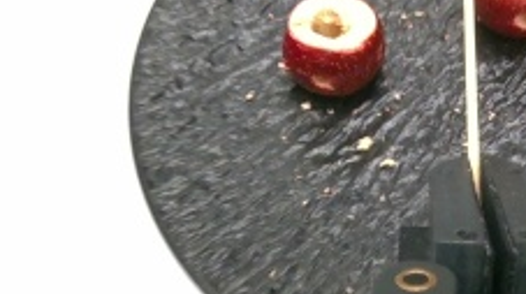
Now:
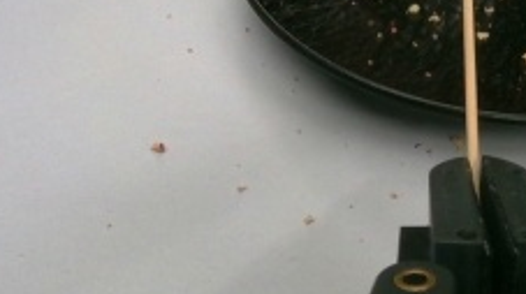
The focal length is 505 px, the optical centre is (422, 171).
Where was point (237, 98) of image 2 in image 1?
[132, 274]
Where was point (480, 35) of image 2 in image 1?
hidden
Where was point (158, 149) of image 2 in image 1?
out of view
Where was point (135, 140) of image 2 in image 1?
out of view
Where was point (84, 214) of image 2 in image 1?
out of view
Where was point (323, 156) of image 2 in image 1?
out of view
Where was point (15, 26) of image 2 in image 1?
out of view
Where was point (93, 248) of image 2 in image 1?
out of view
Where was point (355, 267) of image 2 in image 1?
out of view
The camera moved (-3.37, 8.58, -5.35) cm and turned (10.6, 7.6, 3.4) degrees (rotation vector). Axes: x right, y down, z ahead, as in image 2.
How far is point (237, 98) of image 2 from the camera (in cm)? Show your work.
In image 1: (132, 274)
Lens distortion: small
Corrected for the turn = (132, 274) rotated by (-10.6, -7.6, -3.4) degrees = (22, 414)
Parallax in y = 414 − 98 = 316 px
Pixels from centre = 414 − 171 = 243 px
Depth = (focal length × move down − pixels from centre × move ahead) ÷ parallax = (505 × 8.58 − 243 × (-5.35)) ÷ 316 = (4332.9 − (-1300.05)) ÷ 316 = 5632.95 ÷ 316 = 17.8 cm
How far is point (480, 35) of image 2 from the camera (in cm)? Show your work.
In image 1: hidden, so can't triangulate
Depth ≈ 19.5 cm
